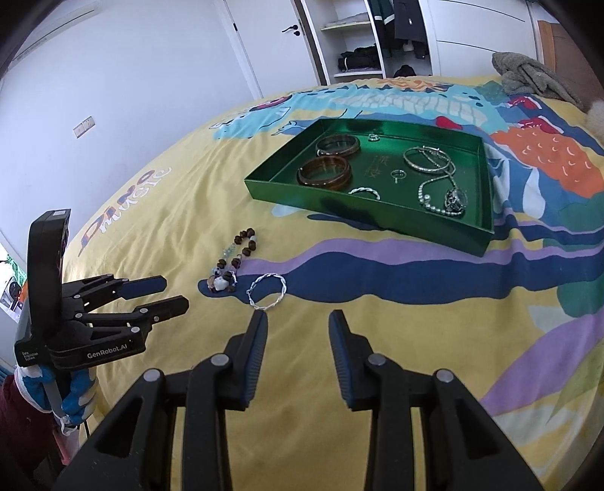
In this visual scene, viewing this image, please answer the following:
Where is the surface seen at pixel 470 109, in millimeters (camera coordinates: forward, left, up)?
(366, -425, 357)

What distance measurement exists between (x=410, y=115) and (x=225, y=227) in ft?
1.38

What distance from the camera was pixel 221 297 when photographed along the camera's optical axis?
0.23 metres

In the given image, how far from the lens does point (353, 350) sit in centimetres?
8.6

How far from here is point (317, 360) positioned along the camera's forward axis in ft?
0.53

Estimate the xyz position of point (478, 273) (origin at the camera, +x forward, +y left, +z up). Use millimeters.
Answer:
(158, -158, -17)

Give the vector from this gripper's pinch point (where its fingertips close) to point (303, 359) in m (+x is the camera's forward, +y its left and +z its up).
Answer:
(0.035, -0.002, -0.044)

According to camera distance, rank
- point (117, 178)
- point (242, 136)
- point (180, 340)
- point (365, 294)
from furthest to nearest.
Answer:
point (117, 178), point (242, 136), point (180, 340), point (365, 294)

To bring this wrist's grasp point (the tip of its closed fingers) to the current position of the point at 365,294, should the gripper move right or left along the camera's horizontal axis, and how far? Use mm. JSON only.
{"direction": "right", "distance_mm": 54}

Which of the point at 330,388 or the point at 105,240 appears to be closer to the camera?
the point at 330,388

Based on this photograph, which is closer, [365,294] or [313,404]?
[313,404]

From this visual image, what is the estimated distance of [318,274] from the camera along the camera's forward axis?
0.673ft

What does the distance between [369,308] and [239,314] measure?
11.8cm

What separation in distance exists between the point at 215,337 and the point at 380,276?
0.16 metres

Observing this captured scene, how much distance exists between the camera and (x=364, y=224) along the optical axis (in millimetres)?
233

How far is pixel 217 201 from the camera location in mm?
352

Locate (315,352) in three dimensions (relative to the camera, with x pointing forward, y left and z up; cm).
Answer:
(16.5, -1.3, -7.5)

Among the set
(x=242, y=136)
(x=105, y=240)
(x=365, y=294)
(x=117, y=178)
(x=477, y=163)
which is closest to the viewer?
(x=365, y=294)

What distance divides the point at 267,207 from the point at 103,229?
53.8 centimetres

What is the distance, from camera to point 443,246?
187 mm

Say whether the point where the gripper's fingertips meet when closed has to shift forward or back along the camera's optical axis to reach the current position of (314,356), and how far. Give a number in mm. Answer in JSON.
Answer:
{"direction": "forward", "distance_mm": 35}

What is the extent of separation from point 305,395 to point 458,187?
0.28 metres

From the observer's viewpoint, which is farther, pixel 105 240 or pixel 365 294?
pixel 105 240

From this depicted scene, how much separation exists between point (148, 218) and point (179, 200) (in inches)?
3.41

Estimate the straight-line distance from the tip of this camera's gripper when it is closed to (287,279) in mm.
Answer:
87

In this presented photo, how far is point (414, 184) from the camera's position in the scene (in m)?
0.25

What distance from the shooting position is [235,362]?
3.17 inches
